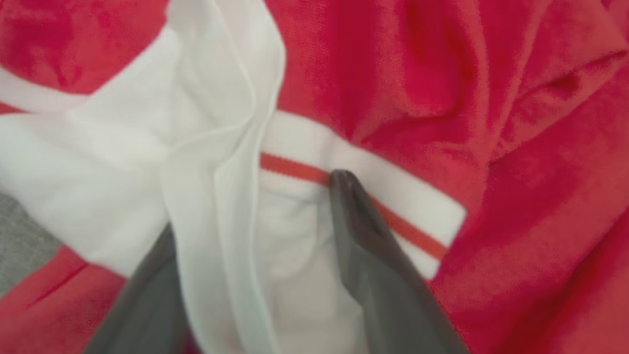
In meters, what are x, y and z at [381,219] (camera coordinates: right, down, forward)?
(0.014, 0.009, 0.089)

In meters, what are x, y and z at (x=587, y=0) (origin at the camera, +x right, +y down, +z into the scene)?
(0.060, -0.039, 0.090)

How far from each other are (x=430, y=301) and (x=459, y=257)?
0.97 inches

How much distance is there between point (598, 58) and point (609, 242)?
4.1 cm

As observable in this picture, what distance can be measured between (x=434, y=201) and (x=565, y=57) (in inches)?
1.64

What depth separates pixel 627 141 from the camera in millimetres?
99

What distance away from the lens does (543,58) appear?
0.089 m

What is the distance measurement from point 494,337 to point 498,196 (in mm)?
33

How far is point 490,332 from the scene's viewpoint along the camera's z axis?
0.315 feet

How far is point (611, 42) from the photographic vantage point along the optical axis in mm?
90

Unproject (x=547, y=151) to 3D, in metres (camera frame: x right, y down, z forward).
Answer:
(0.055, -0.006, 0.099)

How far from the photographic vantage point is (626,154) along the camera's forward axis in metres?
0.097

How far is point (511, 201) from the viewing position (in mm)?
97

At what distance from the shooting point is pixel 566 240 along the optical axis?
0.093 metres

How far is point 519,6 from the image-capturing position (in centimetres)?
8.5

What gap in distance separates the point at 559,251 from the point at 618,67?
0.148 feet

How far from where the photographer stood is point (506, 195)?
0.098 meters
